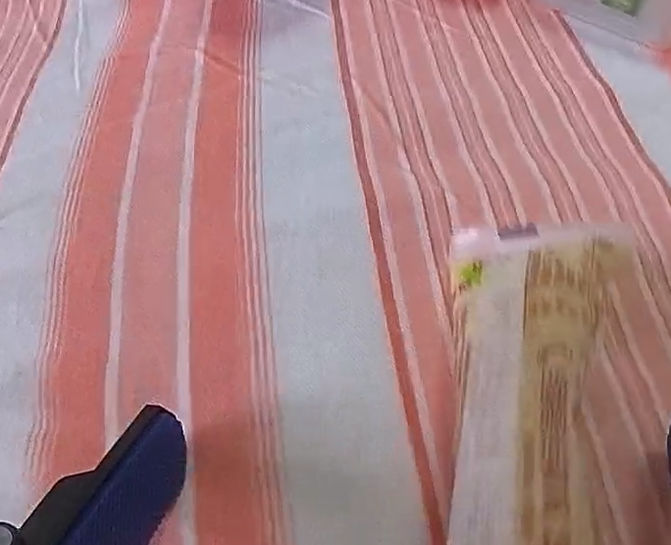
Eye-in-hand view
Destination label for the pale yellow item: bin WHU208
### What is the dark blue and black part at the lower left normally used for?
Gripping objects

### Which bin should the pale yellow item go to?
Bin WHU208

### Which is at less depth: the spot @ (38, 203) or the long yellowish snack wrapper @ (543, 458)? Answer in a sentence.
The long yellowish snack wrapper sits closer.

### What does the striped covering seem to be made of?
Woven fabric

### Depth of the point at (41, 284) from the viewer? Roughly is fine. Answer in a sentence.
The depth is 0.14 m.

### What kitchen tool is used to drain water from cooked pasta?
A colander

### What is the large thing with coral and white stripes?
It is a striped cloth spread over a surface.

